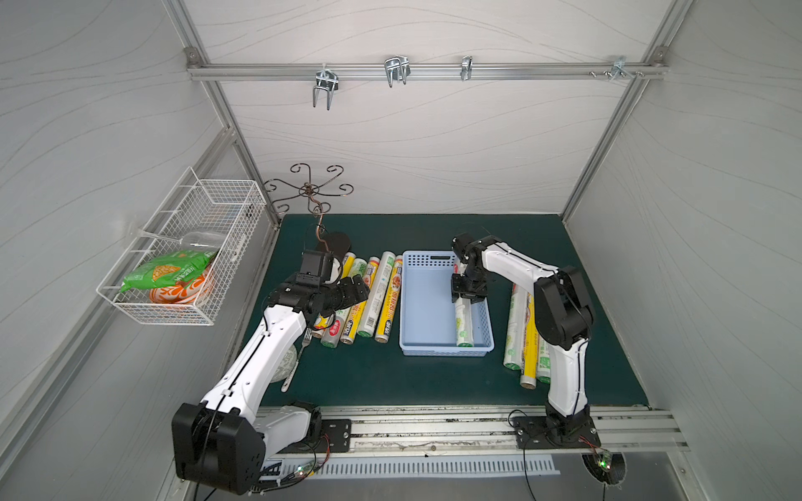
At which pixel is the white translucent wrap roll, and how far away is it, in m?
(366, 330), 0.888 m
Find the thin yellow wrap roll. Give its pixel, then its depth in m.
(385, 324), 0.902 m
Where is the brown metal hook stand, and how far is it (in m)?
(310, 191), 0.862 m
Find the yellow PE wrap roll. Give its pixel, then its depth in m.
(356, 315), 0.921 m
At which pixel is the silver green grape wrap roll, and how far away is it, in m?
(334, 336), 0.877 m
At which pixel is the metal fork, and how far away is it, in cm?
(308, 334), 91.0 cm
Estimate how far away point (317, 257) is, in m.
0.61
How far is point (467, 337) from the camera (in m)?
0.84
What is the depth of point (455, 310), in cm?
91.5
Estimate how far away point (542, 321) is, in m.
0.57
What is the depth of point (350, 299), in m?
0.71
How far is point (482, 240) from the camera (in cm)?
75.1
